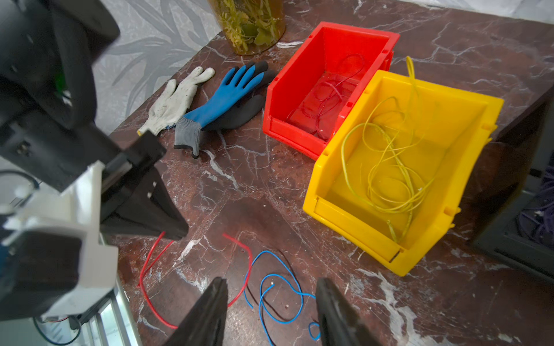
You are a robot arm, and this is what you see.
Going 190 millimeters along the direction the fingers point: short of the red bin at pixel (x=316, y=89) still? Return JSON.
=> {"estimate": true}
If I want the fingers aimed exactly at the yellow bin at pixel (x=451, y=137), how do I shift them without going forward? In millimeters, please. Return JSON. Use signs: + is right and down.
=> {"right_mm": 219, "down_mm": -19}
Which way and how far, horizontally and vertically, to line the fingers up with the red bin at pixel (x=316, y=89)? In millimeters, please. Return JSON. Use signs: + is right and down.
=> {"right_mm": 80, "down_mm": -59}
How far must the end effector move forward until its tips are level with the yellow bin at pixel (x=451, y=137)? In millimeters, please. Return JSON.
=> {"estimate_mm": 171}
